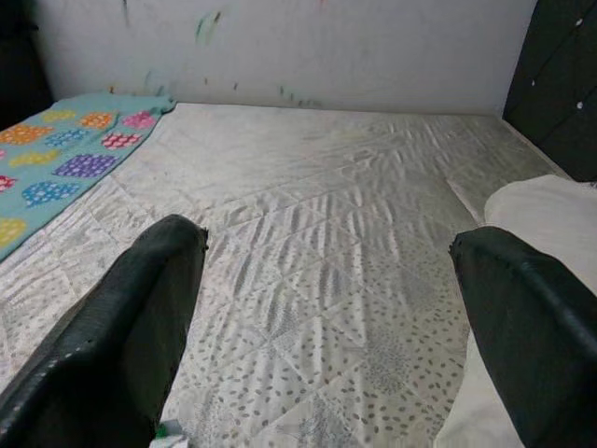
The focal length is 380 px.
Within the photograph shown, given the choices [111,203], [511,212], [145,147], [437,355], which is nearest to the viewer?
[437,355]

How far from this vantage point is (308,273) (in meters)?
0.68

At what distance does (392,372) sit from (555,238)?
0.30 m

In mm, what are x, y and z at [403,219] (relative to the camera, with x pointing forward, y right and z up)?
(833, 235, 4)

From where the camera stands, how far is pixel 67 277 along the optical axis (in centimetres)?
67.1

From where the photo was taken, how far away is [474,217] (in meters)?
0.85

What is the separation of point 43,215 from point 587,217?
102.9cm

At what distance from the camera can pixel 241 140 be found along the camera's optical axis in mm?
1211

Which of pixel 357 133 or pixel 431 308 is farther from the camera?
pixel 357 133

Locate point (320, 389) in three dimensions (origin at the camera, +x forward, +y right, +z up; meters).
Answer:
(0.491, 0.032, -0.216)

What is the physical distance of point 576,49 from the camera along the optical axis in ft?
3.37

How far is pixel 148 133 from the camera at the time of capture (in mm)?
1251

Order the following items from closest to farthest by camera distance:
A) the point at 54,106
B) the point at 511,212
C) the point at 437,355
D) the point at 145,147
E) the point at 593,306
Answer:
the point at 593,306 < the point at 437,355 < the point at 511,212 < the point at 145,147 < the point at 54,106

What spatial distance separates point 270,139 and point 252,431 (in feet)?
3.02

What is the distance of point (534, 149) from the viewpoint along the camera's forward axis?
3.817 feet

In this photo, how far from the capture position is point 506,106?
137.1 cm

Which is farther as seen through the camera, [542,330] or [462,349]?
[462,349]

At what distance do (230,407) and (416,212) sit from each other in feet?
1.91

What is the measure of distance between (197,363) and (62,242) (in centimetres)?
43.2

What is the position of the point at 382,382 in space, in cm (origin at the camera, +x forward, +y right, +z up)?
(50.2, 11.5, -21.1)

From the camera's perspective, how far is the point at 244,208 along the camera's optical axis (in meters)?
0.86

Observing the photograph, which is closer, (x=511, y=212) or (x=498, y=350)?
(x=498, y=350)

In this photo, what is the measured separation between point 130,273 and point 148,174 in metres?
1.02
